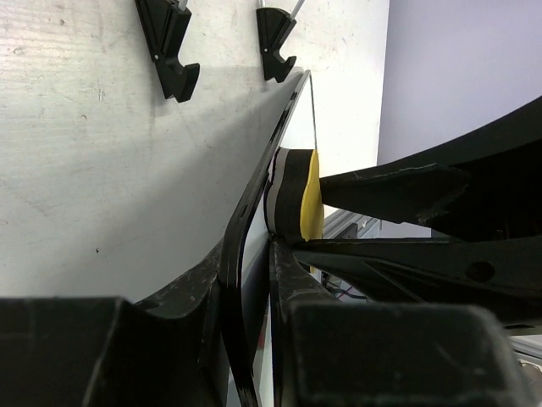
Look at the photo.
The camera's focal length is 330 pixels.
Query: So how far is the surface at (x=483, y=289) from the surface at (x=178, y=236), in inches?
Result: 9.7
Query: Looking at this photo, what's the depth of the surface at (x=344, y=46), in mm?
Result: 524
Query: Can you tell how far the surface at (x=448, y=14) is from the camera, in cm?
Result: 66.1
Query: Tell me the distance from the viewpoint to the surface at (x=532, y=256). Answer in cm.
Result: 10.4
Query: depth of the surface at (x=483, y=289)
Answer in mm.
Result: 112
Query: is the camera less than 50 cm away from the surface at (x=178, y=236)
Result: Yes
